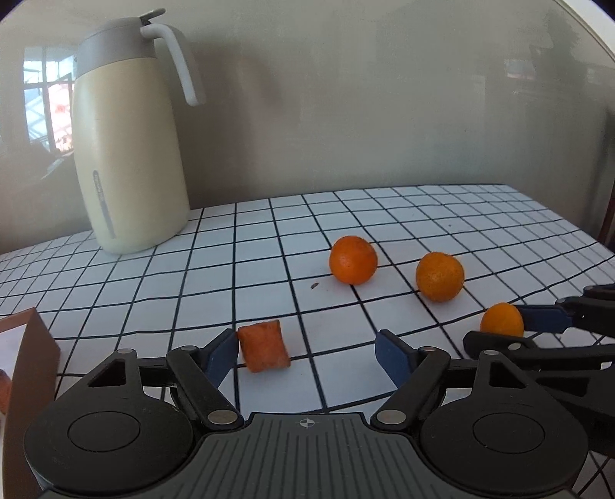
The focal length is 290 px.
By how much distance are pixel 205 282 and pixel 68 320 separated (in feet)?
0.479

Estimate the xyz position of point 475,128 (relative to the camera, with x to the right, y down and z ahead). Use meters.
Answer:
(0.322, -0.260, 0.437)

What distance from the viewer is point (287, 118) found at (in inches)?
15.08

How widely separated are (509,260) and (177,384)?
315 millimetres

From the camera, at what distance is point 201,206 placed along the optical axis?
1.393 feet

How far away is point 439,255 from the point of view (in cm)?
20.5

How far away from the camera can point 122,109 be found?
21.6 cm

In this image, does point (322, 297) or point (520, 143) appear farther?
point (520, 143)

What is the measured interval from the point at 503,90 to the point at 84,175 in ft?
2.322

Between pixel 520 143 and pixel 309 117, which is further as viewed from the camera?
pixel 520 143

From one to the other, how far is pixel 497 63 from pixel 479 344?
1.848ft

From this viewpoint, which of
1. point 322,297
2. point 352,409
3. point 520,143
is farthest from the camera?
point 520,143

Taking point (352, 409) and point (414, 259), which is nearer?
point (352, 409)

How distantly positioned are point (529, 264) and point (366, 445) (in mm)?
304

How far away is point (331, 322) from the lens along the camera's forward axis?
20.1cm

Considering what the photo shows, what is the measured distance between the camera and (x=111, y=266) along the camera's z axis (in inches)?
10.69

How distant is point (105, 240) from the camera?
276 millimetres

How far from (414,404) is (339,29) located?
46.2cm

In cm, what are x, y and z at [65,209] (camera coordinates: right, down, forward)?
(-42.3, -9.7, 36.4)

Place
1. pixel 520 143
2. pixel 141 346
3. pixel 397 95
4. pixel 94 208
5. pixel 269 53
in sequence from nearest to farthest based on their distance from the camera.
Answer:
pixel 141 346 → pixel 94 208 → pixel 269 53 → pixel 397 95 → pixel 520 143

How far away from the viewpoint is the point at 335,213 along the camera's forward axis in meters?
0.354

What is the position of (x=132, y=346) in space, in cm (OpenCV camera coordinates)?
(-13.0, 6.1, 18.0)

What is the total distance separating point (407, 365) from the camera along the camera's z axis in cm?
10.0
